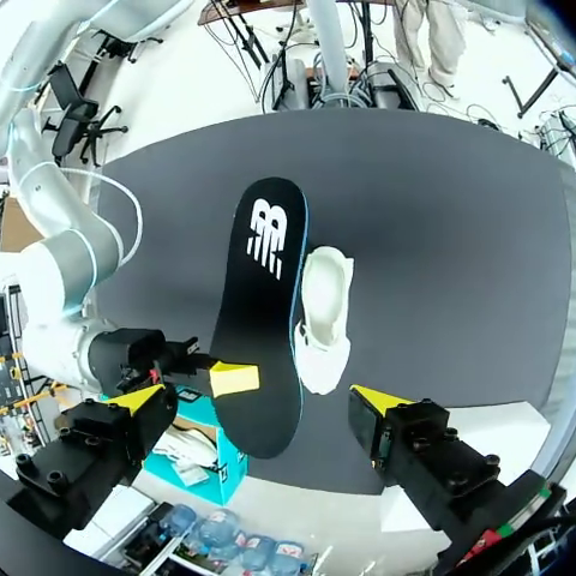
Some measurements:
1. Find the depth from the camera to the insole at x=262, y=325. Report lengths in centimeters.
19.9 centimeters
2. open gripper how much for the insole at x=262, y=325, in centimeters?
6.5 centimeters
